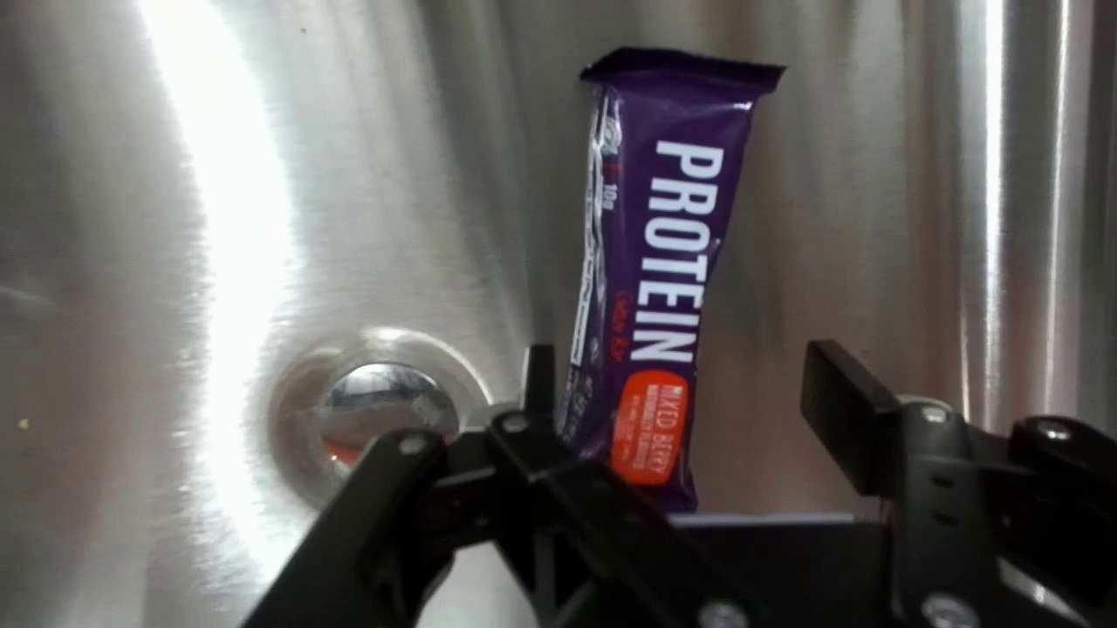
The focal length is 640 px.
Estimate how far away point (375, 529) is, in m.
0.091
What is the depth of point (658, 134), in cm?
15.7
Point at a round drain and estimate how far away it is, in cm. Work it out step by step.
Location: (381, 380)
Opposite edges: (272, 448), (458, 354)
Apparent span = √((458 − 272)² + (448 − 354)²) = 208 px
Physical span ≈ 6.5 cm
Distance from the camera = focal length × physical span ÷ apparent span = 640 × 6.5 ÷ 208 = 20.0 cm
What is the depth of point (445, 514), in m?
0.110
